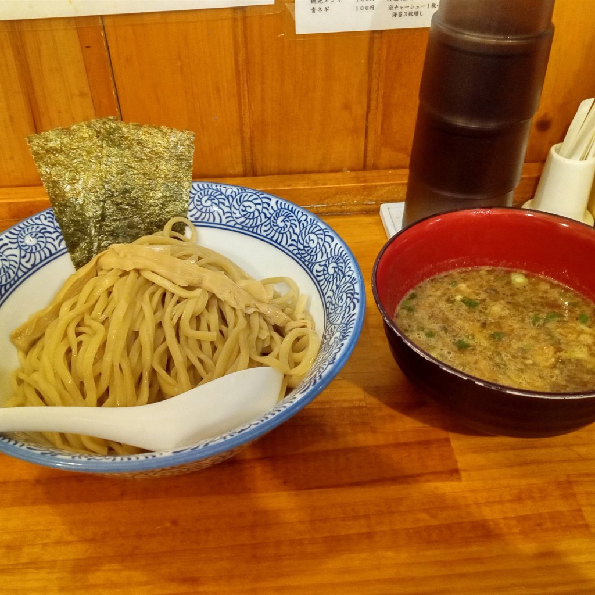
the nori seaweed sheet at pixel <114, 180> measured width: 0.090 metres
lens-to-nori seaweed sheet at pixel <114, 180> distance: 0.490 metres
